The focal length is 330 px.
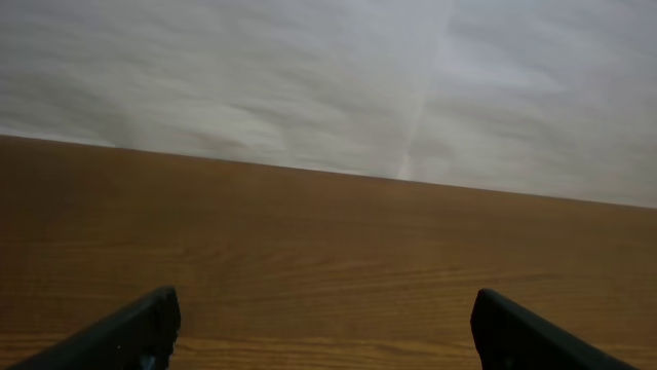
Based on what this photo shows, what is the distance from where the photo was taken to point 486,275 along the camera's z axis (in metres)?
0.47

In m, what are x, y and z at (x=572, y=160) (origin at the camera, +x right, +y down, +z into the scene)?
(0.549, -0.055, 0.720)

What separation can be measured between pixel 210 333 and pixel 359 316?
15.7 cm

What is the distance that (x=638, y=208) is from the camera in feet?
2.61

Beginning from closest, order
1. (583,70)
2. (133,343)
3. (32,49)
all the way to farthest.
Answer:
(133,343) → (32,49) → (583,70)

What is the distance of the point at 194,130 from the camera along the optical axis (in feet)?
2.03

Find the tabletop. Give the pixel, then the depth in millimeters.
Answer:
(329, 258), 444 millimeters

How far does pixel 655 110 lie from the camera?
672 millimetres

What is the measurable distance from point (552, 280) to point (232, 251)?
1.514ft

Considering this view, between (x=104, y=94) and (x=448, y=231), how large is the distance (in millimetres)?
633

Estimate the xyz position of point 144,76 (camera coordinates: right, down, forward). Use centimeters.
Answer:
(-30.1, -18.6, 56.2)

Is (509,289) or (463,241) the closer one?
(509,289)

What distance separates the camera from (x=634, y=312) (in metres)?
0.45

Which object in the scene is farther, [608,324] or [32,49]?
[32,49]

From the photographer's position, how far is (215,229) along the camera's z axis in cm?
45.7

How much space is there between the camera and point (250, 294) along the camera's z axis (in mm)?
368

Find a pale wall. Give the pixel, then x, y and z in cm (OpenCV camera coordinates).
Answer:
(258,72), at (-10.9, -19.6, 57.6)

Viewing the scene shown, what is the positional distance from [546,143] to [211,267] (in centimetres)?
69.7

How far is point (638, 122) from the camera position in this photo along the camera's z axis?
0.68 m
